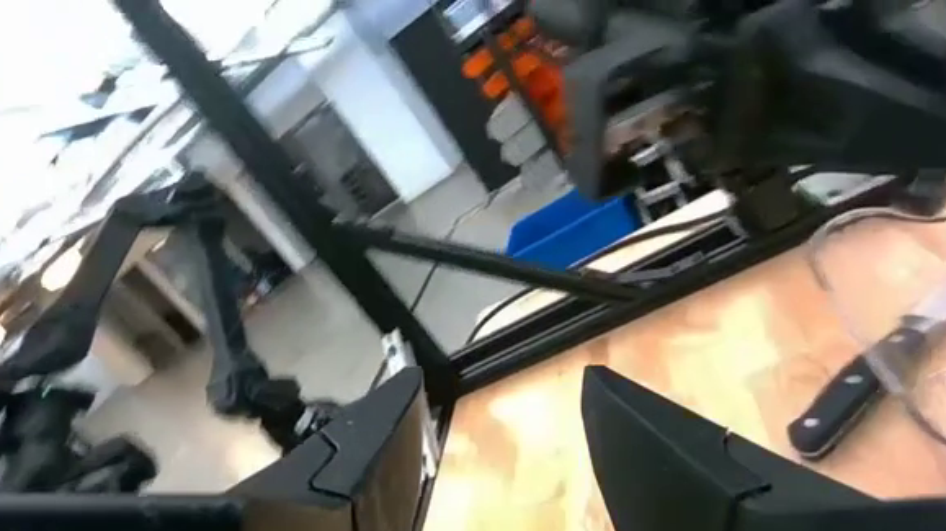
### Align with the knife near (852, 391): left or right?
right

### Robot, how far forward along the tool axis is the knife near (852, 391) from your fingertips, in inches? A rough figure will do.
~6 inches

